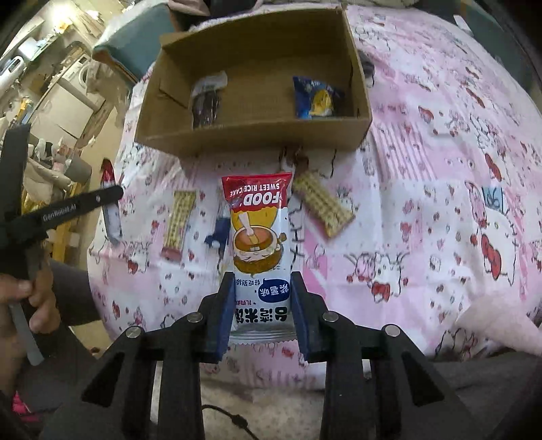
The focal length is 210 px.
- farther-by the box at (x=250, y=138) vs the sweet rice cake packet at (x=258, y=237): 12 centimeters.
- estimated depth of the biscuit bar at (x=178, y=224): 26 centimeters.
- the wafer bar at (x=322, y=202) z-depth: 22 centimeters.
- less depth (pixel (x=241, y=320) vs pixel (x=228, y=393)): Pixel (x=241, y=320).
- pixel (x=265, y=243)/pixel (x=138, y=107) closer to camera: Pixel (x=265, y=243).
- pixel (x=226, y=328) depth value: 8 centimeters.
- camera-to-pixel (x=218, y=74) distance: 29 centimeters.
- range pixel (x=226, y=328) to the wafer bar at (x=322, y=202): 17 centimeters.
